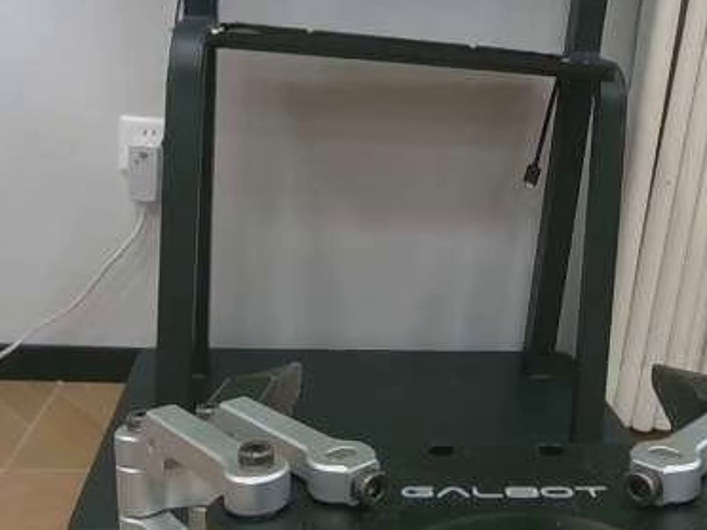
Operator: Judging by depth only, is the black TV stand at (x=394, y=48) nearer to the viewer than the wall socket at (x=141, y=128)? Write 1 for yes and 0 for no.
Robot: 1
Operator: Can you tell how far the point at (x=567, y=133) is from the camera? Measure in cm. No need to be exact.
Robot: About 103 cm
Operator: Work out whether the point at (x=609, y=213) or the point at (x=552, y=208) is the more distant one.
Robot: The point at (x=552, y=208)
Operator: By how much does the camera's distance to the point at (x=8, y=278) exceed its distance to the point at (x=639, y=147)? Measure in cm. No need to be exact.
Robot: About 17 cm
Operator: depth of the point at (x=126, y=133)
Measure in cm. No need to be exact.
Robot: About 112 cm
